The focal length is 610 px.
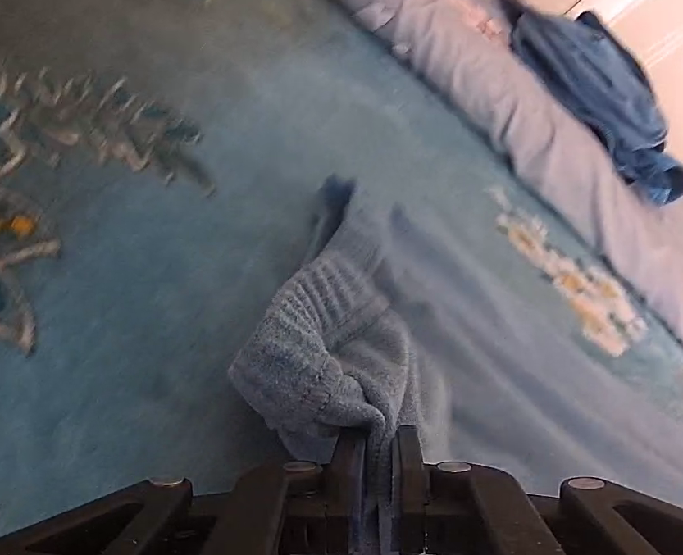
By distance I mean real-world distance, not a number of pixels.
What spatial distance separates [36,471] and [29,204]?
0.316 ft

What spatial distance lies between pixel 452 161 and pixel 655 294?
30.3 centimetres

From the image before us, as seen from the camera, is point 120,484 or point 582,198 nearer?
point 120,484

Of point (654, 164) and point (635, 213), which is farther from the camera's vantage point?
point (654, 164)

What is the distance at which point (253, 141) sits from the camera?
12.61 inches

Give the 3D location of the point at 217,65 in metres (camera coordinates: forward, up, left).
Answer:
(0.346, 0.126, 0.075)

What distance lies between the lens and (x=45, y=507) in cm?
14.1

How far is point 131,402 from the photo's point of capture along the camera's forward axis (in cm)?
18.0

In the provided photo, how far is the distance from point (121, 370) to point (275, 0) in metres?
0.380

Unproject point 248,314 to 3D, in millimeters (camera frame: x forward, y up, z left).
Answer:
(240, -14, 37)

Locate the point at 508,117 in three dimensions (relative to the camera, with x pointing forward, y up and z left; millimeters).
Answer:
(562, 155, -159)

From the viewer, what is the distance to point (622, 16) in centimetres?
165.9

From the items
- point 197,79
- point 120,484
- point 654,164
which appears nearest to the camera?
point 120,484

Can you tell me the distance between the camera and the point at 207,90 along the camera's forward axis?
0.321m

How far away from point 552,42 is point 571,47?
0.026 meters

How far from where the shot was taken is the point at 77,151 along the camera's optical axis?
228mm

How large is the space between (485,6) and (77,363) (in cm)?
77.0

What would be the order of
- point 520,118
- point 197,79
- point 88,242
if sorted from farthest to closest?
1. point 520,118
2. point 197,79
3. point 88,242

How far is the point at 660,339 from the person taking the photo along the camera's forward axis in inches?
23.60

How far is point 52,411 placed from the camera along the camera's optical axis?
0.160m

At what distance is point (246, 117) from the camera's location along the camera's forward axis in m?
0.329

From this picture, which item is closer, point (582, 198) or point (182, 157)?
point (182, 157)

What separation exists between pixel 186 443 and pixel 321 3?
0.453 metres
